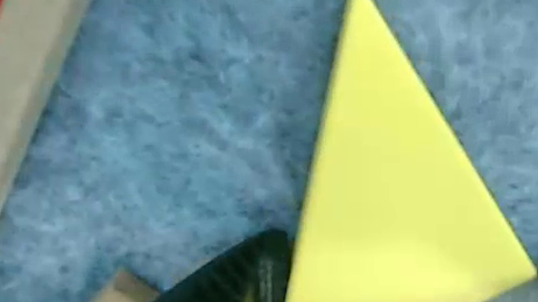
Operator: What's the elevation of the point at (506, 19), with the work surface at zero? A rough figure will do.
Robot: 0.00 m
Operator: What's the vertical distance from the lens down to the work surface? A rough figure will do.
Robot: 0.09 m
